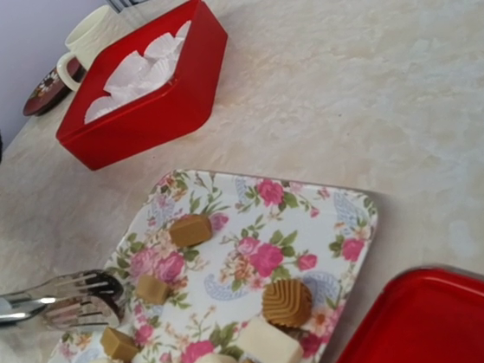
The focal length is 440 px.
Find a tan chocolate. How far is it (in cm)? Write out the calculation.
Pixel: (190, 230)
Endpoints: (185, 217), (196, 244)
Span in the image = sqrt((196 - 185)^2 + (244 - 217)^2) = 29 px
True span ≈ 2.2 cm
Depth = focal length * true span / span in the image = 440 * 2.2 / 29 = 33.4 cm
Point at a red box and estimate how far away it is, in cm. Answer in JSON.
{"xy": [175, 110], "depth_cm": 42.6}
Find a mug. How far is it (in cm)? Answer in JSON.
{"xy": [102, 28], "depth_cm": 60.9}
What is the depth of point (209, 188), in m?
0.369
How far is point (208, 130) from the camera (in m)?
0.433
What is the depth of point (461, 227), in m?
0.232
